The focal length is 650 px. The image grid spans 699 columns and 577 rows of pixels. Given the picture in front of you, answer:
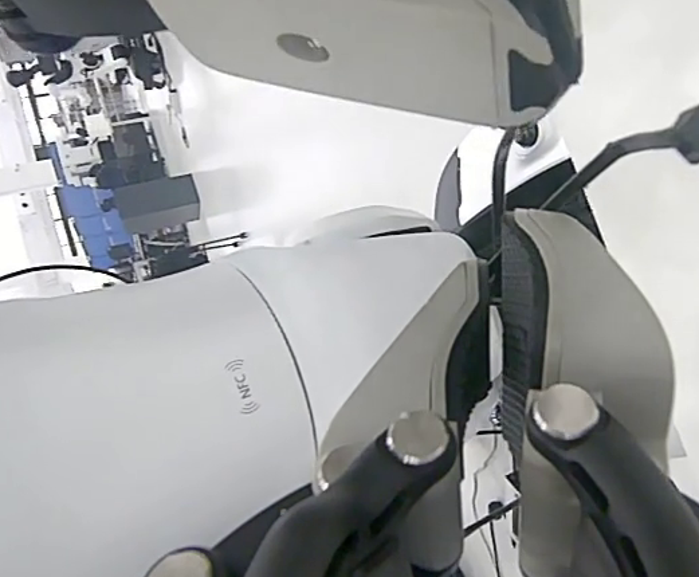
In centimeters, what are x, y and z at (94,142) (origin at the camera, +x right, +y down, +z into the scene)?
(-154.4, -92.0, 427.8)

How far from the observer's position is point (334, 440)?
0.304ft

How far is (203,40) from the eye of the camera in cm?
8.5

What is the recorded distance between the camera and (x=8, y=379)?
426 mm

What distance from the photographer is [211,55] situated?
0.09 m

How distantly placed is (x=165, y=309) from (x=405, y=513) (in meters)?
0.44

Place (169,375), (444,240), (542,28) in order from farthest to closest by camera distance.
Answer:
(444,240) > (169,375) > (542,28)

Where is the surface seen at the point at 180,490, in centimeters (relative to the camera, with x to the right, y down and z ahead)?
(-10.7, 13.4, 45.8)

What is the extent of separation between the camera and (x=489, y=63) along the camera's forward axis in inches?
2.71

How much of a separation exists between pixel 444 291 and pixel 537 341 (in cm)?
2.1

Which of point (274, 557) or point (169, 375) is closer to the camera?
point (274, 557)

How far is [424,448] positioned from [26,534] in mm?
388

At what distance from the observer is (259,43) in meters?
0.08

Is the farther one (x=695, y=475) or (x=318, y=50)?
(x=695, y=475)

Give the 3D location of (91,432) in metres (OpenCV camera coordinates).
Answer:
(-0.156, 0.089, 0.436)

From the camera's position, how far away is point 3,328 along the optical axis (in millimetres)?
448

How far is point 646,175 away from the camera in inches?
11.40

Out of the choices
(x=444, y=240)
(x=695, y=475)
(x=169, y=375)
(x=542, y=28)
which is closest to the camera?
(x=542, y=28)

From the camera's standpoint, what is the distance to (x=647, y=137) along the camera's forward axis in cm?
28.2

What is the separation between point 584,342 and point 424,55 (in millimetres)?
49

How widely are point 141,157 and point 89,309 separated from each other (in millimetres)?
4131

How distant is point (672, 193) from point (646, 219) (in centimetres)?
2.3

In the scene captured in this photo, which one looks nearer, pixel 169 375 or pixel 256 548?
pixel 256 548
